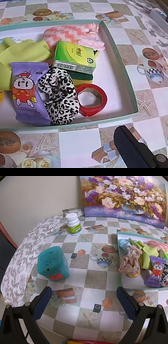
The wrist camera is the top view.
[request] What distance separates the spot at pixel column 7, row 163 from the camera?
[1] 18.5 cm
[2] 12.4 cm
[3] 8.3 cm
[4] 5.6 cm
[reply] 1
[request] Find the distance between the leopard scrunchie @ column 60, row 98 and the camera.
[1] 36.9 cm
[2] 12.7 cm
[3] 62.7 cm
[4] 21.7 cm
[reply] 4
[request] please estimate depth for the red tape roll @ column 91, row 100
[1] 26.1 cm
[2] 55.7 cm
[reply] 1
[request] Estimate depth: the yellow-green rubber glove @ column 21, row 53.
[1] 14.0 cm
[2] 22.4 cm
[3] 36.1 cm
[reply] 2
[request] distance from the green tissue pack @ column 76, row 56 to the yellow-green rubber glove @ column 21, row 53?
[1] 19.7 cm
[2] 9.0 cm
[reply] 2
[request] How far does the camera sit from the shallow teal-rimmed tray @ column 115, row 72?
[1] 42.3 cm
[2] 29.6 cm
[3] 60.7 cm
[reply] 2
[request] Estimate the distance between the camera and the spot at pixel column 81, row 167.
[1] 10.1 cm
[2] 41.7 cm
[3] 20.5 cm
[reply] 3
